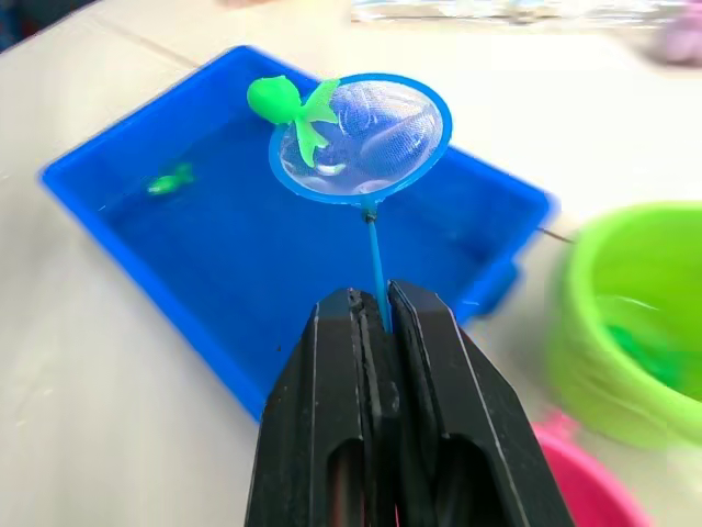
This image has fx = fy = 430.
distance camera to the surface at (614, 219)	7.8 inches
sensor-to-surface at (374, 369) distance	2.6 inches
the surface at (374, 369) to the surface at (494, 191) dist	8.3 inches
camera-to-surface at (661, 69) distance	15.0 inches
range to the surface at (644, 464)	8.2 inches
proximity winner the surface at (489, 279) vs the surface at (98, 299)	The surface at (489, 279)
